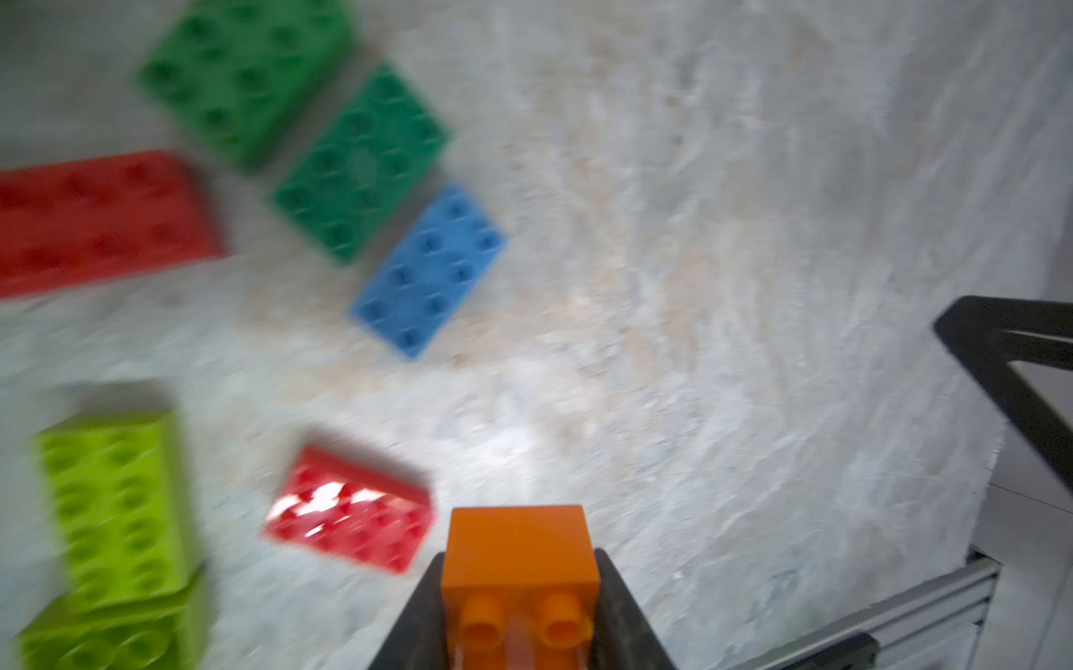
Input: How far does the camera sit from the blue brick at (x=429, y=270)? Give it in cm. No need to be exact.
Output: Roughly 15 centimeters.
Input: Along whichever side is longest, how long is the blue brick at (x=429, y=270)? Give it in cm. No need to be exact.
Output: Roughly 6 centimeters.
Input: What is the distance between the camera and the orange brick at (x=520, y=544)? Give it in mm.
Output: Roughly 77 millimeters.
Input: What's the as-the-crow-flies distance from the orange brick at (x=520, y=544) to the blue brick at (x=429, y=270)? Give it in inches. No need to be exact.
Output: Roughly 4 inches.
